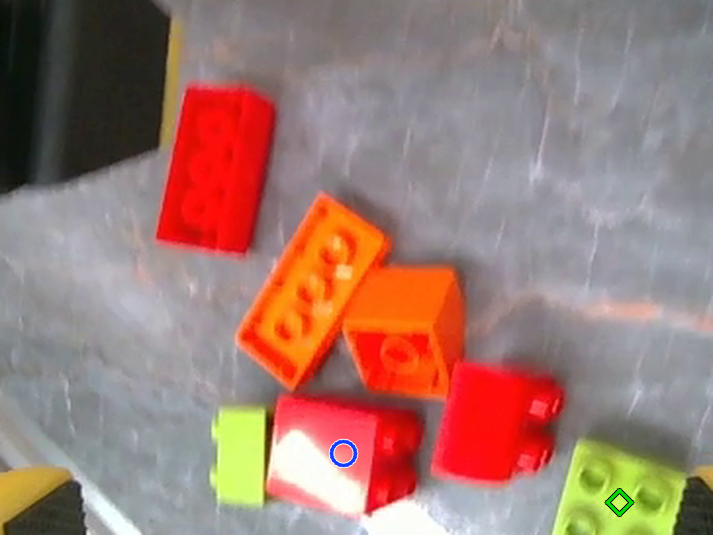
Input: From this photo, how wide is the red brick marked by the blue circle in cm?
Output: That'd be about 3.5 centimetres.
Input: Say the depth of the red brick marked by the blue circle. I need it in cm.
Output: Estimated at 24.3 centimetres.
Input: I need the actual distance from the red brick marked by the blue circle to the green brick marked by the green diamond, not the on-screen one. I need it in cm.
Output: Best guess: 8.4 centimetres.
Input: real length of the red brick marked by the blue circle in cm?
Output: Maybe 4.9 centimetres.
